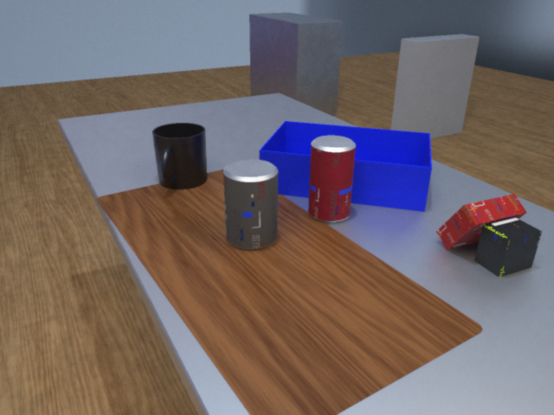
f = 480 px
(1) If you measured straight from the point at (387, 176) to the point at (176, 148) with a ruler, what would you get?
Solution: 14 inches.
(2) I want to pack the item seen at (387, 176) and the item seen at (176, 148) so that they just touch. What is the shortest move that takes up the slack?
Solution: 4 inches.
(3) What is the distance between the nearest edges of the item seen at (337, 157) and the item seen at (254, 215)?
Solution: 3 inches.
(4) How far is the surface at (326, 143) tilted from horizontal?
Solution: 2 degrees.
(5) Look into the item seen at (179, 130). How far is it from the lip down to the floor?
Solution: 4 inches.
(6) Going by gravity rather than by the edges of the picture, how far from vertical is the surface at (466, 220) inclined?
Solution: 0 degrees.
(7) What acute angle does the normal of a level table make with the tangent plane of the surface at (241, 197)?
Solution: 0 degrees.
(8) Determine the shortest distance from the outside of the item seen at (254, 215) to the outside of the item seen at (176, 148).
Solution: 6 inches.
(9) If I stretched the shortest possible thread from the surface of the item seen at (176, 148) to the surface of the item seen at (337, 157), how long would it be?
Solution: 8 inches.
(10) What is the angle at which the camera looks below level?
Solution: 27 degrees.
